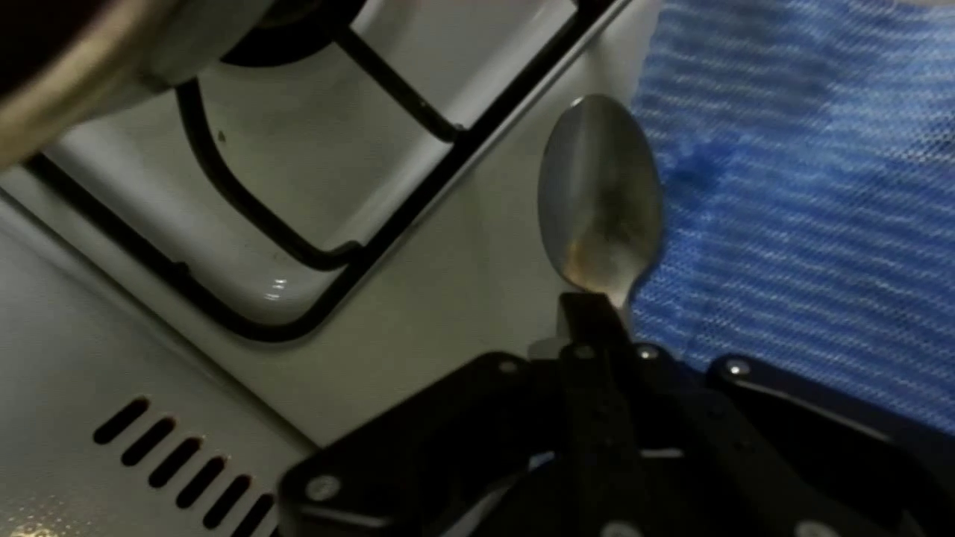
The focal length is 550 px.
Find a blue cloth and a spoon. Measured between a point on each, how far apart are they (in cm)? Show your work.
Blue cloth: pixel (806, 239), depth ~ 16.7 cm
Spoon: pixel (600, 187), depth ~ 16.8 cm
Offset in the image plane ~ 6.4 cm
Depth offset = 16.8 - 16.7 = 0.1 cm
Straight-line distance = sqrt(offset in the image plane**2 + depth offset**2) = sqrt(6.4**2 + 0.1**2) = 6.4 cm
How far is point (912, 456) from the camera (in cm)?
9.3
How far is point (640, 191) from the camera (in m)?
0.168
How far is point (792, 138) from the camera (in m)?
0.169
